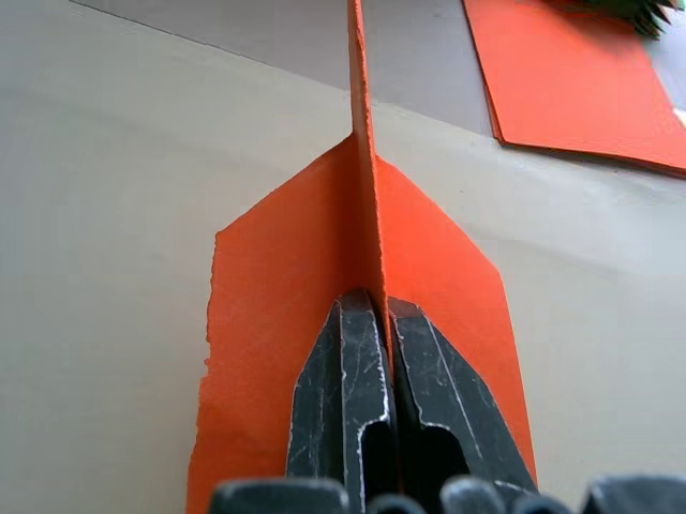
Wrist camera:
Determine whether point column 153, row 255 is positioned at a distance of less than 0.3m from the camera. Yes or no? Yes
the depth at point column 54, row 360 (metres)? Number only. 0.124
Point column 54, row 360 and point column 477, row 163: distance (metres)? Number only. 0.194
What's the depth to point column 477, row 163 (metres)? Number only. 0.211
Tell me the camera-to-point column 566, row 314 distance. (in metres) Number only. 0.185
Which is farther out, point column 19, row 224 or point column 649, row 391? point column 649, row 391
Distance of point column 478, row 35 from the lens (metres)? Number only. 0.255
